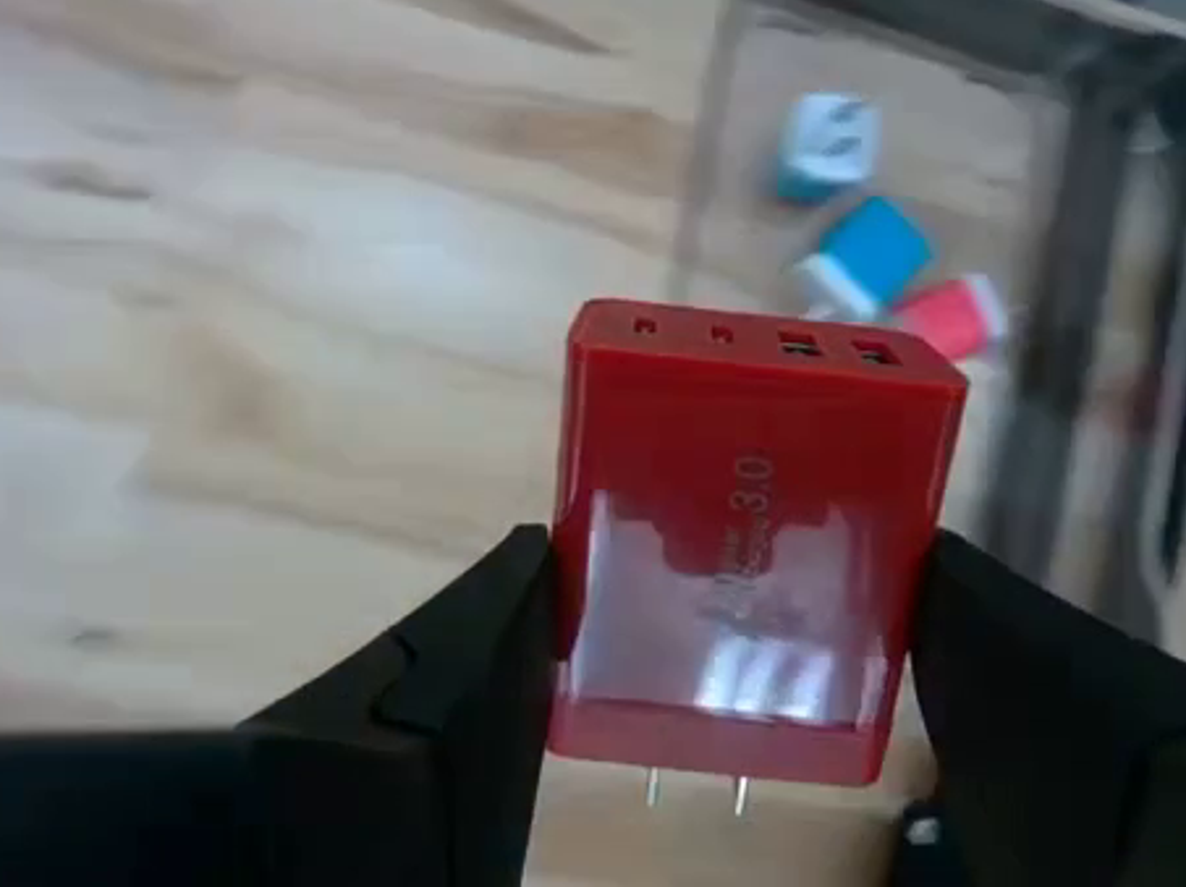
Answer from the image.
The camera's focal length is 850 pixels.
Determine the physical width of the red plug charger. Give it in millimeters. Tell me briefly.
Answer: Approximately 41 mm.
